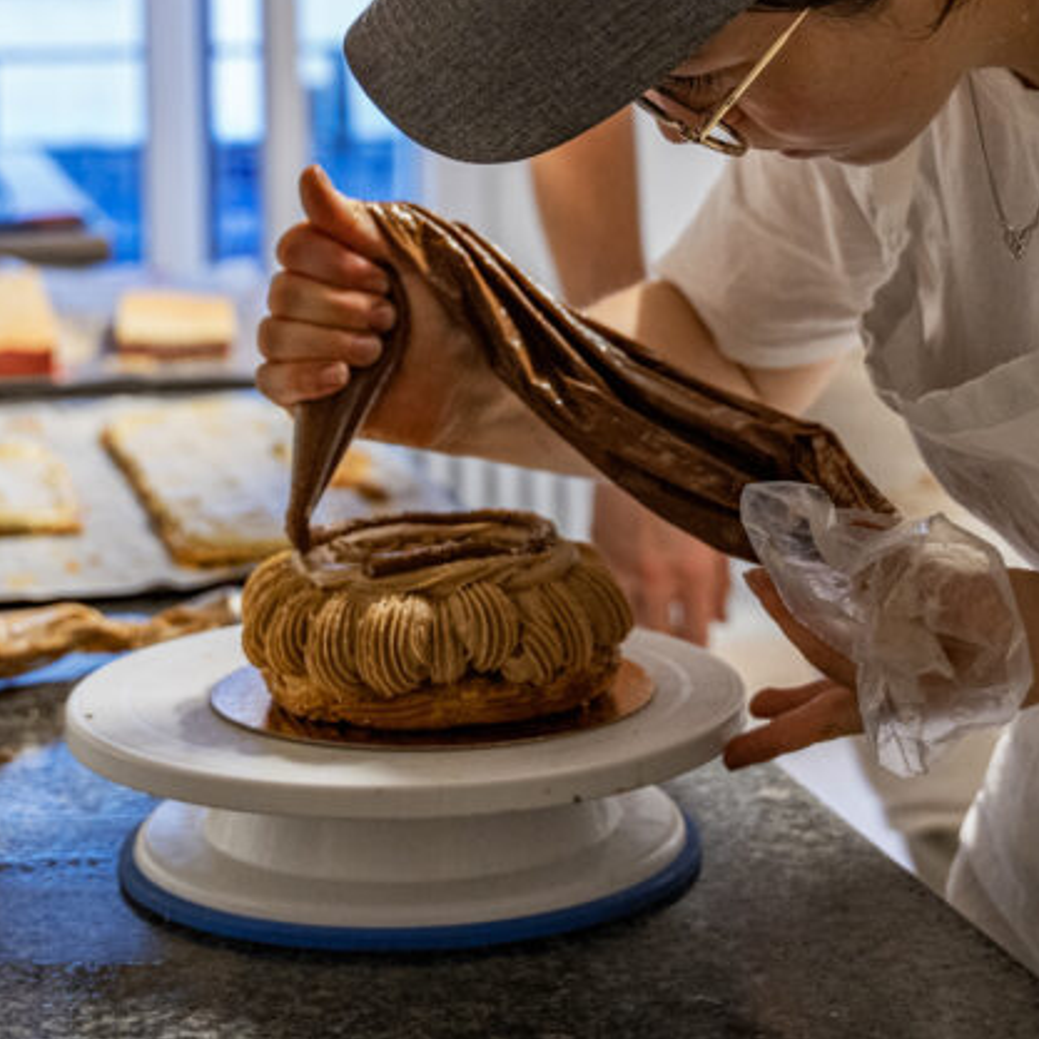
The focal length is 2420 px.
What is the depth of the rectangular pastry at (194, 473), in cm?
200.4
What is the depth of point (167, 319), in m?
2.543
